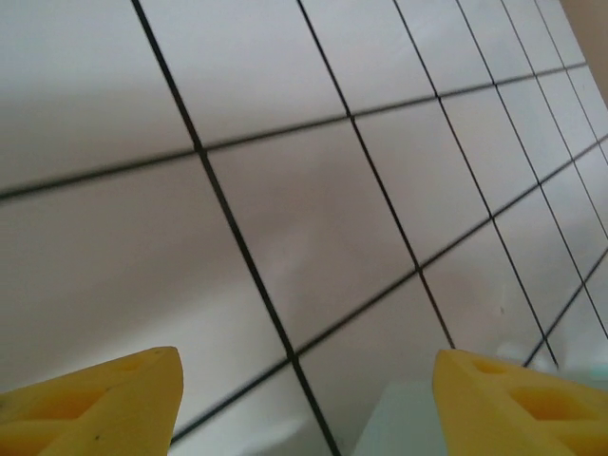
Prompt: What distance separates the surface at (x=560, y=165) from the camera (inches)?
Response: Maybe 15.0in.

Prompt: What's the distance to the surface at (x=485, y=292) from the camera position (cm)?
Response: Roughly 25.6cm from the viewpoint.

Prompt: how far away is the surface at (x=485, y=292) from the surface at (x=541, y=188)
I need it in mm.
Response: They're about 152mm apart.

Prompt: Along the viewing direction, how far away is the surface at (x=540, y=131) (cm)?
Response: Close to 37.2cm.

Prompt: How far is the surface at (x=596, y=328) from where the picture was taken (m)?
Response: Roughly 0.333m.

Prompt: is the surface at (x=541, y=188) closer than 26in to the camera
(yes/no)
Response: Yes.

